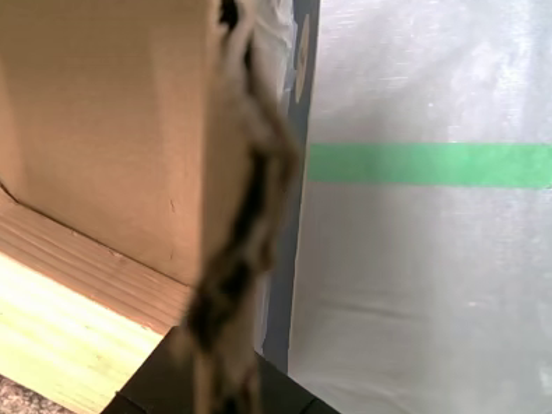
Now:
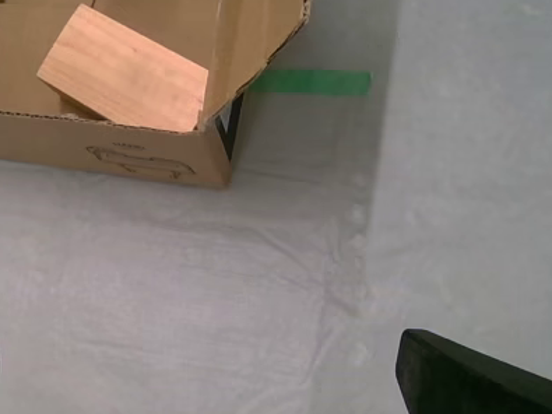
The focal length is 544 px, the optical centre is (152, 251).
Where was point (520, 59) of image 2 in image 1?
out of view
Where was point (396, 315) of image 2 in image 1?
out of view
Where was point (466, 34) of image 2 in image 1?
out of view
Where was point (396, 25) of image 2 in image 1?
out of view
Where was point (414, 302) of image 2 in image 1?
out of view
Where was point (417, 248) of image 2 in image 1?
out of view
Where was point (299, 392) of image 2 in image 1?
out of view
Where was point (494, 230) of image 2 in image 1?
out of view
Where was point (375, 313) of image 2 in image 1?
out of view
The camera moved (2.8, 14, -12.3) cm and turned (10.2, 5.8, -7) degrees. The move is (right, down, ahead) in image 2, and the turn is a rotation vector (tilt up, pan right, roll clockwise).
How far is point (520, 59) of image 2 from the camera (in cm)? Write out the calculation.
In image 1: out of view, so can't triangulate
Estimated depth ~ 34.3 cm
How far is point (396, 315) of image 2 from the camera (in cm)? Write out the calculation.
In image 1: out of view, so can't triangulate
Estimated depth ~ 33.1 cm
